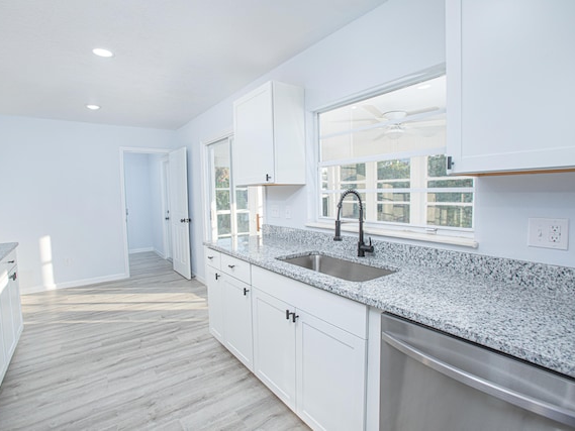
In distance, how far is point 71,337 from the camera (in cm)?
285

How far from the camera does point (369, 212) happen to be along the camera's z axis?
2.16 metres

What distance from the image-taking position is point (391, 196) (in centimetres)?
203

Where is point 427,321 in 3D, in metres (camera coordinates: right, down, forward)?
(0.47, 0.36, 1.05)

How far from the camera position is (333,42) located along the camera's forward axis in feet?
7.23

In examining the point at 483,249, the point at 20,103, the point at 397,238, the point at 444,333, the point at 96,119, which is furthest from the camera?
the point at 96,119

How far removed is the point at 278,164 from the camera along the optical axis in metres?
2.38

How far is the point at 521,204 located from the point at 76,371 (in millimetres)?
3081

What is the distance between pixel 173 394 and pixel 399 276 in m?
1.69

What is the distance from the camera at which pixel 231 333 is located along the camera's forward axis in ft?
7.83

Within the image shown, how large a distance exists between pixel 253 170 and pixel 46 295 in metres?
3.61

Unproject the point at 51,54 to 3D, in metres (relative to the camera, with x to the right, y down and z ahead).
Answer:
(-1.80, -1.23, 2.28)

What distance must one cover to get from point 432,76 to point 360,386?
164 cm

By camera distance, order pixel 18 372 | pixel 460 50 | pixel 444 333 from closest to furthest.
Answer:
pixel 444 333, pixel 460 50, pixel 18 372

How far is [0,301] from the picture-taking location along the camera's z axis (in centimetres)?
214

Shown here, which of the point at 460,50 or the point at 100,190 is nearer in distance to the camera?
the point at 460,50

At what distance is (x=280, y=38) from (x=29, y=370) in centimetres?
318

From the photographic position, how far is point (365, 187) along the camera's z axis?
2203 mm

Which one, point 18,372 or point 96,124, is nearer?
point 18,372

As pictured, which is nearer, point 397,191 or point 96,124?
point 397,191

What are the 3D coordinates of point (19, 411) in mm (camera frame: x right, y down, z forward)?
(-1687, 1234, 1878)

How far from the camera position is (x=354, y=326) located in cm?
133

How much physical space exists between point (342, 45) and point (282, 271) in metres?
1.60
